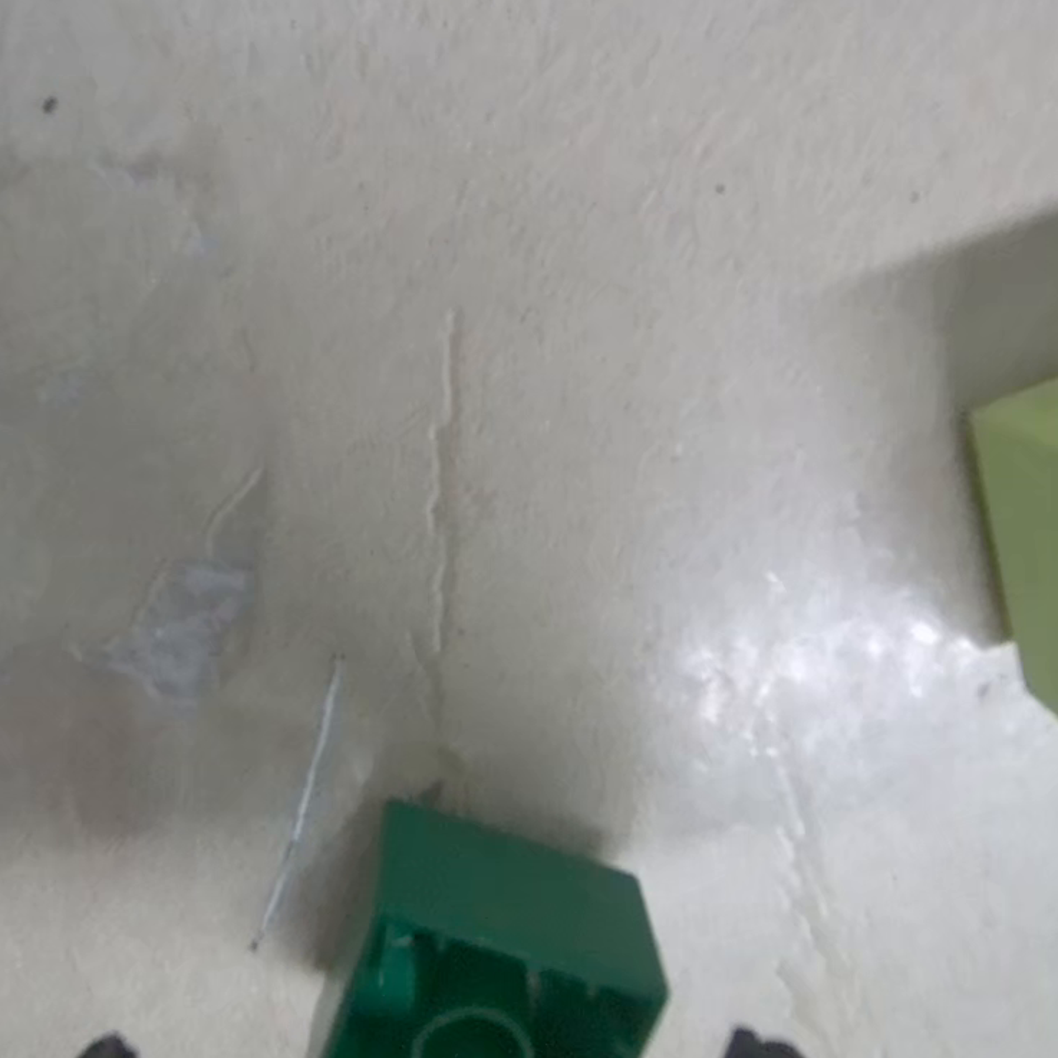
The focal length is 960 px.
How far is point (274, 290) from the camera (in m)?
0.095
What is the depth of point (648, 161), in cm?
9.1
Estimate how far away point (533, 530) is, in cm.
10.1
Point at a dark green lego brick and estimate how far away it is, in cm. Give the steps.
Location: (510, 985)
Endpoints: (349, 975), (637, 1056)
Size in the image = sqrt((637 - 349)**2 + (1056 - 975)**2) = 299 px
Physical size ~ 3.0 cm
Distance from the camera = focal length * physical size / size in the image = 960 * 3.0 / 299 = 9.6 cm
